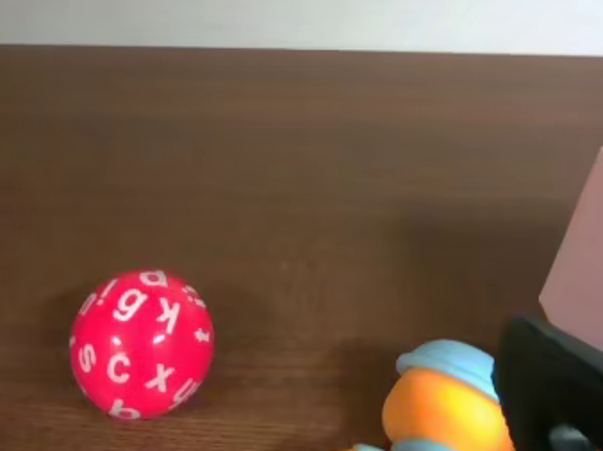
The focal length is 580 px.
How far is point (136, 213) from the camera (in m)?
0.39
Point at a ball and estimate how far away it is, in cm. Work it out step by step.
Location: (143, 327)
Edge pixels: (141, 271), (141, 418)
Apparent size = 418 − 271 = 147 px
True size ≈ 6.0 cm
Distance = focal length × true size / apparent size = 580 × 6.0 / 147 = 23.7 cm
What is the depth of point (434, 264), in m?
0.35
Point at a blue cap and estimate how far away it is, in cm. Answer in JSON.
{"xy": [448, 357], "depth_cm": 23.5}
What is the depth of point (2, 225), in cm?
38.0
